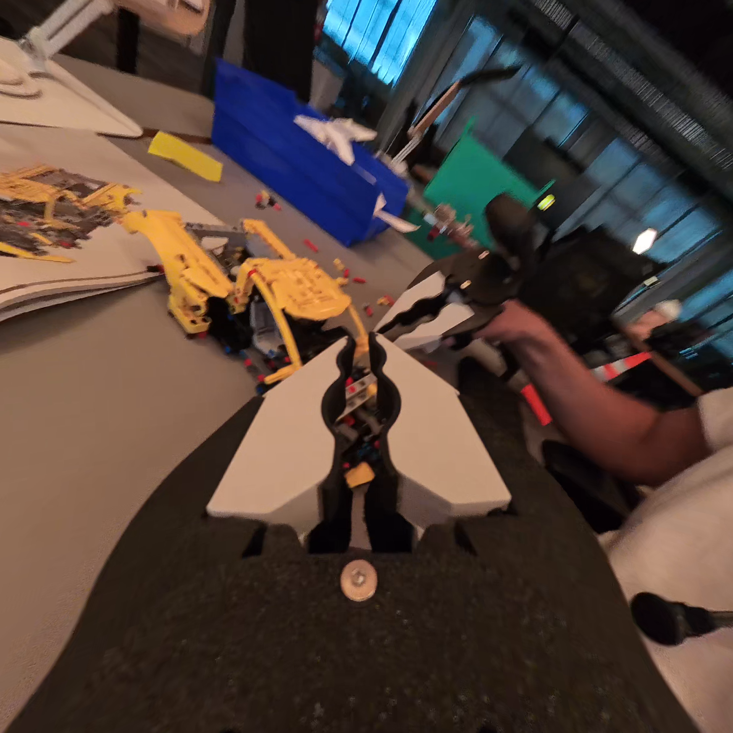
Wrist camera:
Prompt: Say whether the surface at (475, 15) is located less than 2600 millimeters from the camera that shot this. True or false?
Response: False.

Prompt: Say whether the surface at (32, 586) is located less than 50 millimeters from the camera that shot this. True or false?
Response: False.

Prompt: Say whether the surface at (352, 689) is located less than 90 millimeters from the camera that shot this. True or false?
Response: True.

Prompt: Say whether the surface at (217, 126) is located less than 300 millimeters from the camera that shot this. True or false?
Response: False.

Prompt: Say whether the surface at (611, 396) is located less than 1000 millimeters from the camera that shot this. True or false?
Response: True.

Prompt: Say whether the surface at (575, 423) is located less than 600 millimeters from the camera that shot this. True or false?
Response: True.

